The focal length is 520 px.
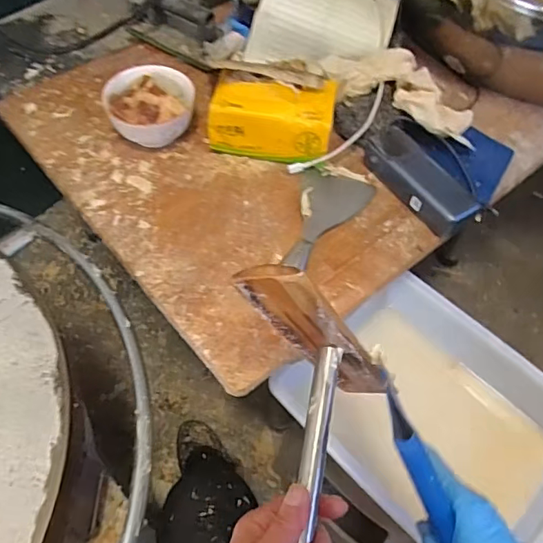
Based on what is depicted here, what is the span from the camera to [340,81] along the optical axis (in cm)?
72.3

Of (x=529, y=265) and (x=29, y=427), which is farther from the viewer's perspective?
(x=529, y=265)

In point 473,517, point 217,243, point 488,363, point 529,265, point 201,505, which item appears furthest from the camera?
point 529,265

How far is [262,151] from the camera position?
67.9 centimetres

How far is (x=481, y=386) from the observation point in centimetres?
73.9

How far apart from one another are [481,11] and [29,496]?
79.9 centimetres

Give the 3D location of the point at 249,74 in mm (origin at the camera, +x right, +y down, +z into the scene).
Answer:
(-29, -250, 667)

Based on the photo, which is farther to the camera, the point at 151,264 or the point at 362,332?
the point at 362,332

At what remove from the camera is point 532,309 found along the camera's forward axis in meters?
1.260

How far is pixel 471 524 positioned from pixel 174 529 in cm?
33.4

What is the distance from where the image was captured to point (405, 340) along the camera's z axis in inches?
30.32

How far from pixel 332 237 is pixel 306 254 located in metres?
0.052

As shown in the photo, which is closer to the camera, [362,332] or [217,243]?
[217,243]

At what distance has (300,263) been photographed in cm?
59.0

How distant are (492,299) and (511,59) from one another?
0.655 m

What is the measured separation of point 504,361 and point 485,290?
0.609m

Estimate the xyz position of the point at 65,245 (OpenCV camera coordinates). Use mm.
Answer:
(-253, -31, 630)

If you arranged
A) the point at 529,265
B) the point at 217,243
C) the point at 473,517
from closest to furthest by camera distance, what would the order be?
the point at 473,517, the point at 217,243, the point at 529,265

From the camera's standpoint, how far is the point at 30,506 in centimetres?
43.0

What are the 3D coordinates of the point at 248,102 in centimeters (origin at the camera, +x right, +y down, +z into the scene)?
(-2.9, -20.9, 64.8)

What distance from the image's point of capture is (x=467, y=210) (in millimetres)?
622

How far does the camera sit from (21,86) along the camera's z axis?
77.2cm

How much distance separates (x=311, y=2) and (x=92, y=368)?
33.08 inches
